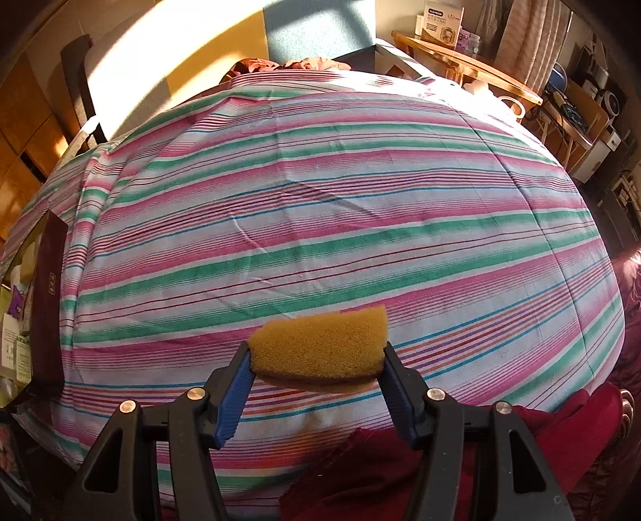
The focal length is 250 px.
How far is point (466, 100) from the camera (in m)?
0.355
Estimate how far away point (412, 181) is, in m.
0.243
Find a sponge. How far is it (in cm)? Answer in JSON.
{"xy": [330, 351], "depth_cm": 10.2}
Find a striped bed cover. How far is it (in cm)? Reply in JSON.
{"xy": [285, 192], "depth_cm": 24.0}
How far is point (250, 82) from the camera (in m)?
0.312
